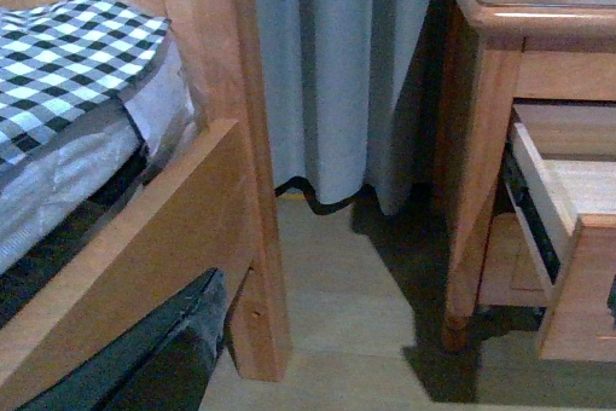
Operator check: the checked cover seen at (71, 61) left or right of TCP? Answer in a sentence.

The lateral correction needed for the checked cover seen at (71, 61) is to the left.

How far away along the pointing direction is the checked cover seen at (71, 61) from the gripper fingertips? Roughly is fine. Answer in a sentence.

The forward offset of the checked cover seen at (71, 61) from the gripper's fingertips along the tool axis is 9 inches.

